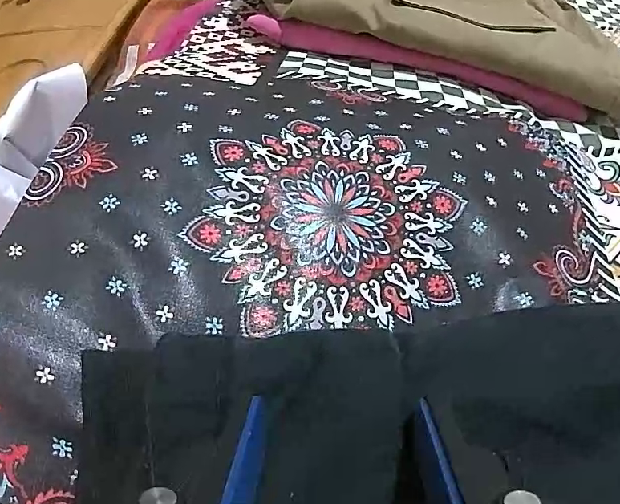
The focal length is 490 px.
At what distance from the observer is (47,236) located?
0.152 meters

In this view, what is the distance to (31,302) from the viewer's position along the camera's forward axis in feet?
0.447

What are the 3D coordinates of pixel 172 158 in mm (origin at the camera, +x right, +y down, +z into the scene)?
(-52, -36, 180)

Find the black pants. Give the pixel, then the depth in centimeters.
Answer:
(616, 410), 13.2 centimeters

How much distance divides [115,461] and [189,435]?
21 millimetres

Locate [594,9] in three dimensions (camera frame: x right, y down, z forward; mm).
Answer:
(321, -288, 448)

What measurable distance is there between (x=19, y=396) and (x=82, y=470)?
0.029 metres

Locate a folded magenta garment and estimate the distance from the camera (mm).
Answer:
(427, 64), 303 mm

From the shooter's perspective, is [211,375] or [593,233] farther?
[593,233]

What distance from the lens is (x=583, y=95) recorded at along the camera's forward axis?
0.932 ft

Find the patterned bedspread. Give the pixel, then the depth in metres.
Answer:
(336, 201), 0.181 metres

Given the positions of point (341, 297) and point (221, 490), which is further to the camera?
point (341, 297)

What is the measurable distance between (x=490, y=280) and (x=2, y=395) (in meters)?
0.173

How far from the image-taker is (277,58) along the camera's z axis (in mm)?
302

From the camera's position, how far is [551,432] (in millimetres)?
127

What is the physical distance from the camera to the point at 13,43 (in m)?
0.400

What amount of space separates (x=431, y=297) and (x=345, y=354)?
54 mm

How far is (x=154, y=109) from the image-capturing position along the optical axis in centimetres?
19.6

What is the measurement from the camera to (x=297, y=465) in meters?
0.116

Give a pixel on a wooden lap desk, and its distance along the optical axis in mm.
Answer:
[31,34], 409 mm

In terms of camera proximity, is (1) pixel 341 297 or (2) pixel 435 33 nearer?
(1) pixel 341 297
